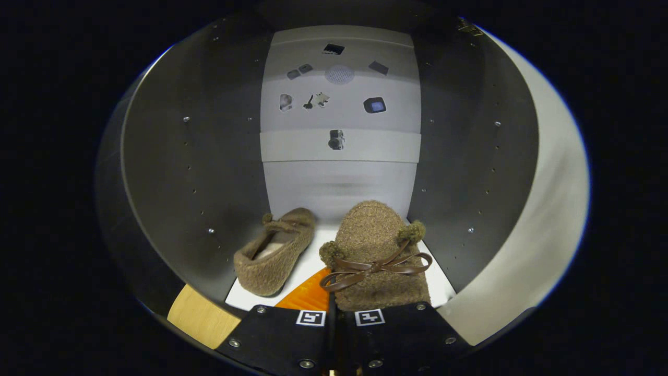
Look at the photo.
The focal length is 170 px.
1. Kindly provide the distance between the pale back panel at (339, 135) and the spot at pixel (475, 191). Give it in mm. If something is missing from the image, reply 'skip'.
approx. 267 mm
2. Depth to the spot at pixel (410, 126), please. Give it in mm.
approx. 309 mm
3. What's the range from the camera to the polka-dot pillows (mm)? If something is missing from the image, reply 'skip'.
skip
